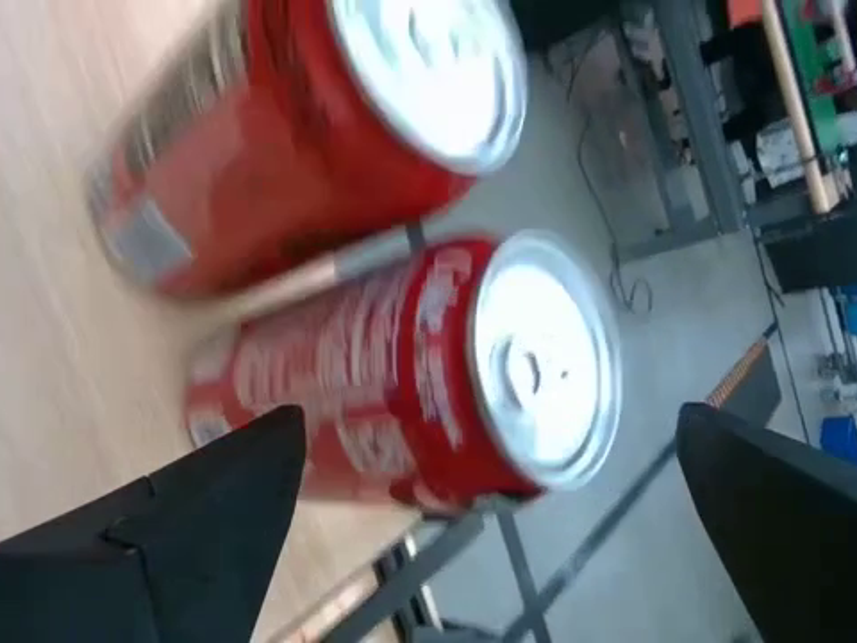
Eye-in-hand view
Operator: sideways move needed to align with the Coke can located at (441,363) in cm?
Robot: Left: 1.1 centimeters.
Operator: Which direction, up or down in its own view, must the hand go to point right at the Coke can located at (441,363)?
[1] down
[2] up
Robot: 2
